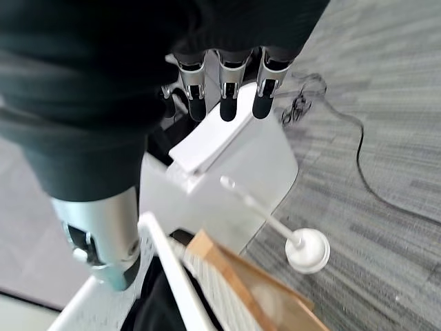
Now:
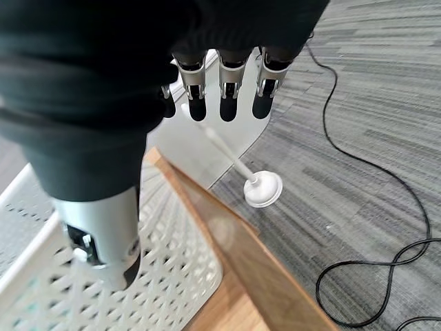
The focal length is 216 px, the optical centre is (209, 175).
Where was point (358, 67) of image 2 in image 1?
[384, 115]
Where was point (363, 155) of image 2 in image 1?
[417, 209]
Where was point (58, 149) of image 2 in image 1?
on the gripper
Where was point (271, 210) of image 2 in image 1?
[322, 277]
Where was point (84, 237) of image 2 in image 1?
on the gripper
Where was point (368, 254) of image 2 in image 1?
out of view
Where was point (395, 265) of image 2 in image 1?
out of view
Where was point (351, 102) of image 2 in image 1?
[386, 151]
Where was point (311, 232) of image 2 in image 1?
[377, 304]
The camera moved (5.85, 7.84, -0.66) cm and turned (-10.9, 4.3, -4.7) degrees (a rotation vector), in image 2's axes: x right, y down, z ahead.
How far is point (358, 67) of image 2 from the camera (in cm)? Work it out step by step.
Same point in image 1: (384, 115)
Lens distortion: small
Corrected for the turn = (384, 115) rotated by (10.9, -4.3, 4.7) degrees = (375, 87)
Disparity in y = 87 - 67 = 20 px
Pixels from centre = 87 - 175 = -88 px
Depth = (focal length · move down - pixels from centre · move ahead) / disparity = (216 · 7.84 - (-88) · (-0.66)) / 20 = (1693.44 - 58.08) / 20 = 1635.36 / 20 = 81.8 cm
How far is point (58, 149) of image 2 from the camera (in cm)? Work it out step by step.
Same point in image 1: it moves with the camera, so can't triangulate
Estimated depth ≈ 5.6 cm
